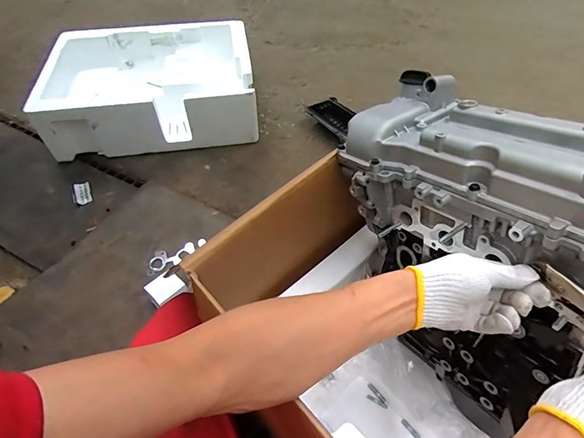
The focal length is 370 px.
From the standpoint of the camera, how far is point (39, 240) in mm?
1145

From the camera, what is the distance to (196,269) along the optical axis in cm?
50.1

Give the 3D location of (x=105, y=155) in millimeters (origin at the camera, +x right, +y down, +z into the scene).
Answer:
(-663, -228, 1314)

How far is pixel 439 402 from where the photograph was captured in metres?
0.703

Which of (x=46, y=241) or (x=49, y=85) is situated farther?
(x=49, y=85)

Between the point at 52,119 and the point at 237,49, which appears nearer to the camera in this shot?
the point at 52,119

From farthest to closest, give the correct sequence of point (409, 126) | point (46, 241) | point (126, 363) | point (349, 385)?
1. point (46, 241)
2. point (349, 385)
3. point (409, 126)
4. point (126, 363)

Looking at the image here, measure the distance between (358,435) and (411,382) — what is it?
0.539 ft

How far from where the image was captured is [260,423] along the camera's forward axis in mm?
769

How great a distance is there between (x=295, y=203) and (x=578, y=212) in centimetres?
37.3

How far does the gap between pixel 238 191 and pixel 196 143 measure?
240mm

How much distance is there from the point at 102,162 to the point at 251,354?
1211 millimetres

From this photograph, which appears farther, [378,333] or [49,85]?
[49,85]

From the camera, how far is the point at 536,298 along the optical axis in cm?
41.8

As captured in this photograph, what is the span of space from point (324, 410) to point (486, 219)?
0.534 m

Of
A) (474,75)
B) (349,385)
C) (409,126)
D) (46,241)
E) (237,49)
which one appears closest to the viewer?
(409,126)

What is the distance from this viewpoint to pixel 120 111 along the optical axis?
1190 millimetres

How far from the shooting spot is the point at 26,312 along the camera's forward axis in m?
0.946

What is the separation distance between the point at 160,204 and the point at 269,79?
2.709ft

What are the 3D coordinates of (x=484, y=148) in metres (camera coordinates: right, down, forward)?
(0.237, -0.086, 0.452)

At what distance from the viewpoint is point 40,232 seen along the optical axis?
3.802 feet

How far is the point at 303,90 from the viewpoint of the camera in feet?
5.394

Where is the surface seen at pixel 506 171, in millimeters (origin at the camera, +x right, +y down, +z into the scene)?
(256, -57, 438)
